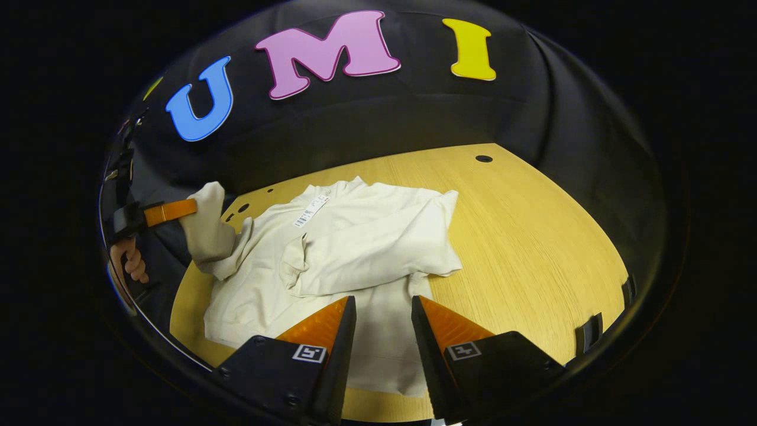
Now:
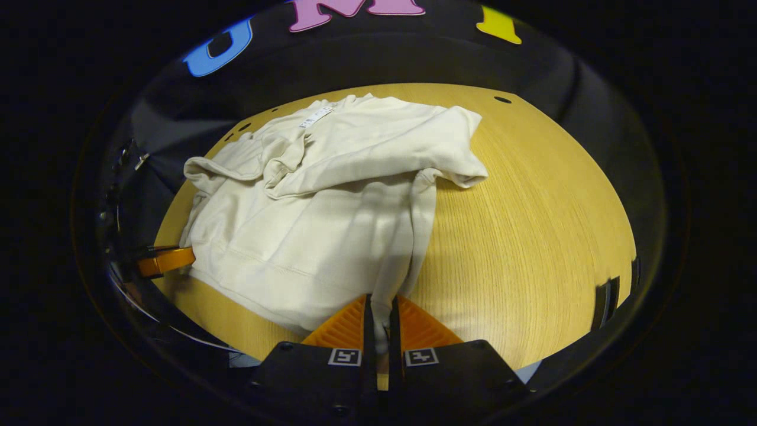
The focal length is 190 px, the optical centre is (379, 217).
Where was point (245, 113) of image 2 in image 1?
[241, 190]
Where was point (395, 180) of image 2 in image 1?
[391, 283]
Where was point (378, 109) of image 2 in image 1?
[368, 198]
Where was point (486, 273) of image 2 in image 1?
hidden
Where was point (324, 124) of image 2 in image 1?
[323, 219]
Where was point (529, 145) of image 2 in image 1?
[507, 211]
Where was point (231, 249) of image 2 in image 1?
hidden
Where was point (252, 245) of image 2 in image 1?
hidden
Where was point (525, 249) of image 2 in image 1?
[500, 319]
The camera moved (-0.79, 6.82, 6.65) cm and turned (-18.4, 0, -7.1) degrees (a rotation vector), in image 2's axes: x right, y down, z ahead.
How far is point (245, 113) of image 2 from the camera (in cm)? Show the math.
Same point in image 1: (241, 190)
Lens distortion: too large to triangulate
Estimated depth ≈ 49.4 cm
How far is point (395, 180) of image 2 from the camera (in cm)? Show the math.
Same point in image 1: (391, 283)
Lens distortion: too large to triangulate
Estimated depth ≈ 20.5 cm
